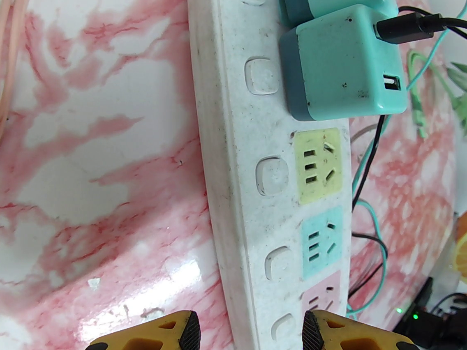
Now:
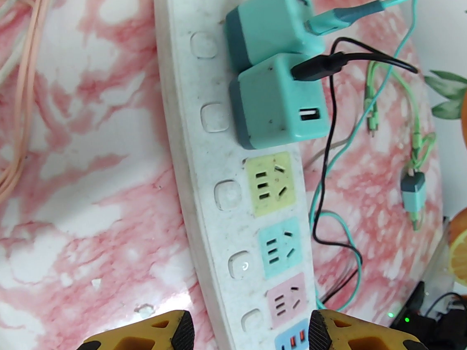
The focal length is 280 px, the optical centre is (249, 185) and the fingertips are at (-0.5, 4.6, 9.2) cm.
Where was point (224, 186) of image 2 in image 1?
[269, 165]
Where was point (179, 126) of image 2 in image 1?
[216, 83]
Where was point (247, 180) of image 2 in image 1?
[294, 159]
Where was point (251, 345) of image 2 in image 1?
out of view
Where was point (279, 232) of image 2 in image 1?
[323, 223]
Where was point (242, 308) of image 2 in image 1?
[275, 314]
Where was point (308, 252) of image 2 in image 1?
[348, 247]
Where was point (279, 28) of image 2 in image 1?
out of view
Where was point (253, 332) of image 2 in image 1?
[282, 340]
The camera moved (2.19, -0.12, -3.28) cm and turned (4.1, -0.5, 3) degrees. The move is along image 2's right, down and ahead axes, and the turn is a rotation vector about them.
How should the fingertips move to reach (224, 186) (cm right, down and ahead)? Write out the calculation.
In image 1: (269, 165)
Lens distortion: small
Corrected for the turn = (269, 165) rotated by (-4.1, 0.5, -3) degrees = (271, 184)
Parallax in x = 271 - 224 = 47 px
Pixels from centre = 271 - 249 = 22 px
Depth = (focal length * move right - pixels from centre * move ahead) / parallax = (280 * 2.19 - 22 * (-3.28)) / 47 = (613.2 - (-72.16)) / 47 = 685.36 / 47 = 14.6 cm
Right of the camera = (x - centre x) * depth / focal length = (224 - 249) * 14.6 / 280 = -1.3 cm
Down from the camera = (y - centre y) * depth / focal length = (186 - 185) * 14.6 / 280 = 0.1 cm
From the fingertips = (right, down, depth) - fingertips = (-1.3, 0.1, 14.6) - (-0.5, 4.6, 9.2) = (-0.8, -4.5, 5.4) cm
Would the fingertips close on that exact spot? no
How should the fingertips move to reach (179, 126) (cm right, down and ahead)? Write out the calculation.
In image 1: (216, 83)
Lens distortion: small
Corrected for the turn = (216, 83) rotated by (-4.1, 0.5, -3) degrees = (215, 107)
Parallax in x = 215 - 179 = 36 px
Pixels from centre = 215 - 249 = -34 px
Depth = (focal length * move right - pixels from centre * move ahead) / parallax = (280 * 2.19 - (-34) * (-3.28)) / 36 = (613.2 - 111.52) / 36 = 501.68 / 36 = 13.9 cm
Right of the camera ~ -3.6 cm
Down from the camera ~ -3.1 cm
From the fingertips = (right, down, depth) - fingertips = (-3.6, -3.1, 13.9) - (-0.5, 4.6, 9.2) = (-3.1, -7.7, 4.7) cm
Would the fingertips close on that exact spot? no
